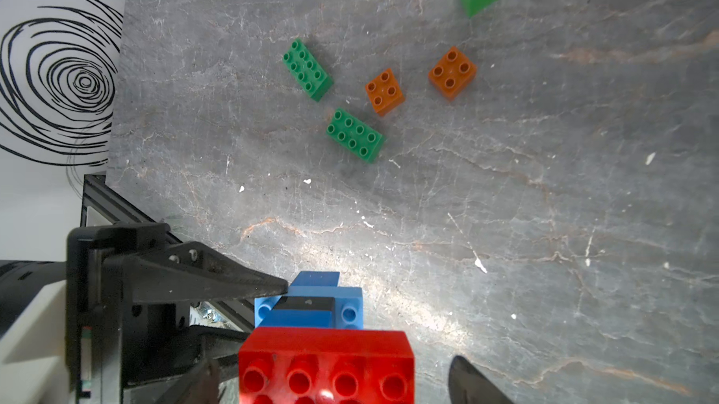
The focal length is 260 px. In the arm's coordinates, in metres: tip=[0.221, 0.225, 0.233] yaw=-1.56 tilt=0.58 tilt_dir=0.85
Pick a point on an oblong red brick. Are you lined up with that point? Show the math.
Oblong red brick: at (327, 387)
Going straight down, the gripper lands at: (335, 369)
Gap right in the image ≈ -0.002 m
Gap up in the image ≈ -0.006 m
Image right, in the arm's axes = (cos(yaw), sin(yaw)) = (cos(-1.56), sin(-1.56)) = (0.011, -1.000)
Image up, in the arm's axes = (-sin(yaw), cos(yaw)) = (1.000, 0.011)
Move = gap right × image right + gap up × image up = -0.002 × (0.011, -1.000) + (-0.006) × (1.000, 0.011) = (-0.006, 0.002) m
Target = tip + move = (0.221, 0.225) + (-0.006, 0.002) = (0.215, 0.227) m
Distance to move = √((-0.006)² + 0.002²) = 0.006 m
Lined up (within 0.02 m)? 0.006 < 0.02, so yes
